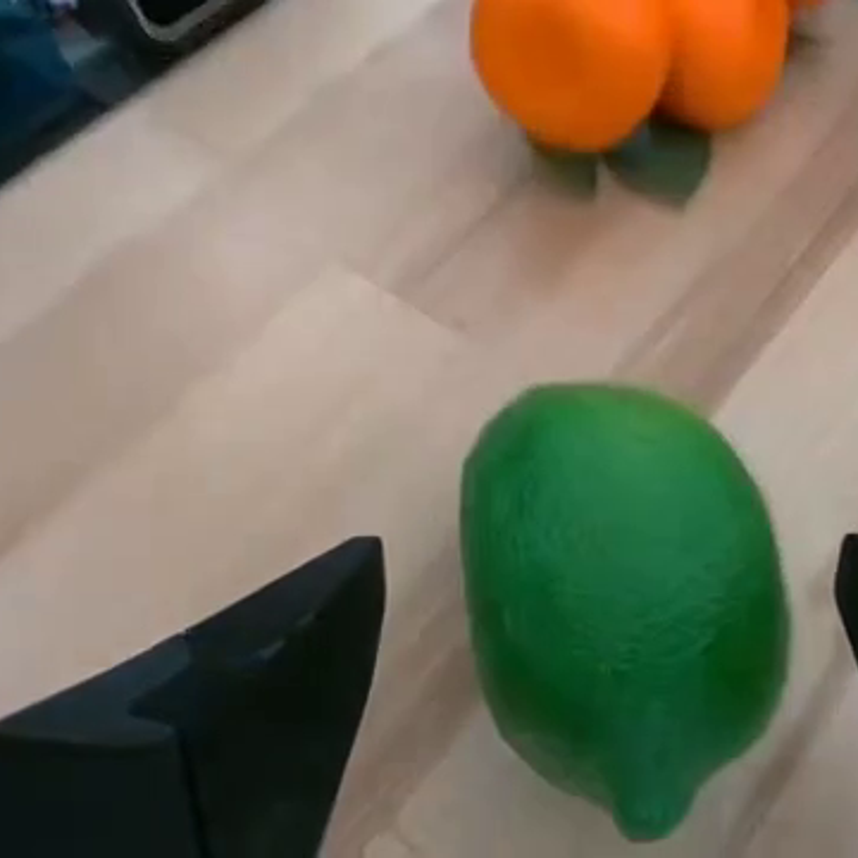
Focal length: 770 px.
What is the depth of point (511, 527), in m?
0.104
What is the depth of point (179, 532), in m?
0.152
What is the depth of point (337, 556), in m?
0.096
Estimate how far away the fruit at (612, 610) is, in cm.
10.4
